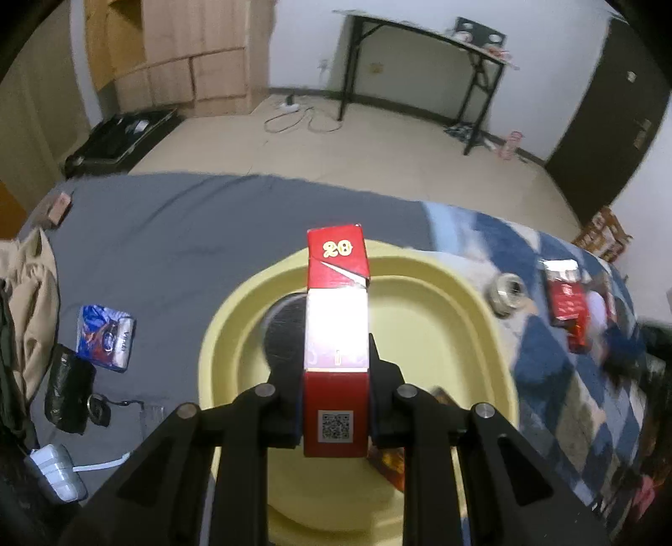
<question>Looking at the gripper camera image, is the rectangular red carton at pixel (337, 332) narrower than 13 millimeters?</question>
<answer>no</answer>
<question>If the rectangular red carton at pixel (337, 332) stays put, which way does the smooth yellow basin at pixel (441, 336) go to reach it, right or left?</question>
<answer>left</answer>
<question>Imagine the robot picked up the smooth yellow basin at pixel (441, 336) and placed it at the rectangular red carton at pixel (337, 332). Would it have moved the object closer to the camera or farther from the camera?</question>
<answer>closer</answer>
